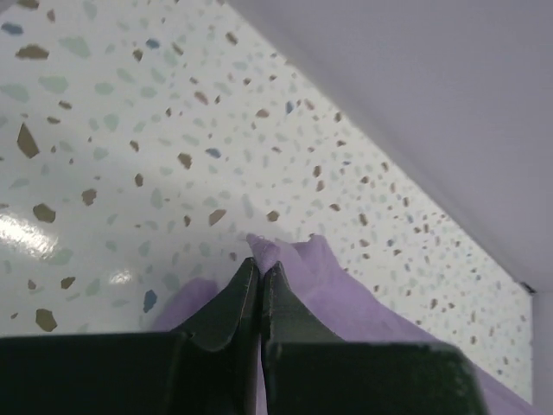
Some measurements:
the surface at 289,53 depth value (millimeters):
527
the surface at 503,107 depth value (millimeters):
499
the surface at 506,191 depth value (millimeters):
634
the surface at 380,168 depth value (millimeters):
598
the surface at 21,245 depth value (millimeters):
282
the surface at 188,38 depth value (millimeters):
426
